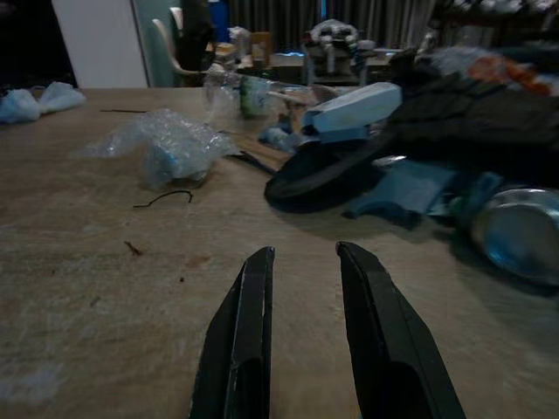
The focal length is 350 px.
From the camera's viewpoint, the closer of point (320,221) and point (220,136) is point (320,221).
The z-distance from the camera to point (331,320) is 179 millimeters.
The real-world distance between point (467,213) and point (305,313) is approximately 138 millimeters.
Measured in 3D, the distance from point (100,352) to point (313,138) is 251 millimeters.
Point (100,352) lies at roughly 167 millimeters from the camera.
The distance between the lens and point (467,213) is 241 millimeters.
